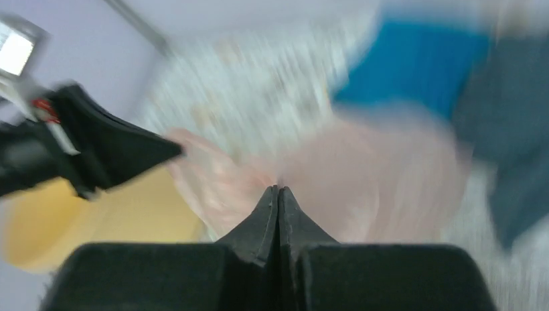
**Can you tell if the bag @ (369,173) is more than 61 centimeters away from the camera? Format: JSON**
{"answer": false}

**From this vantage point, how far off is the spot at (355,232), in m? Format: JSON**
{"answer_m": 0.438}

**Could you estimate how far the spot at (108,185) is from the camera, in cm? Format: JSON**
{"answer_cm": 27.8}

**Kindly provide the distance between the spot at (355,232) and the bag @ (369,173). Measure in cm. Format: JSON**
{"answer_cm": 9.7}

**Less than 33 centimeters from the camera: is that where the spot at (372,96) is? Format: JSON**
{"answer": false}

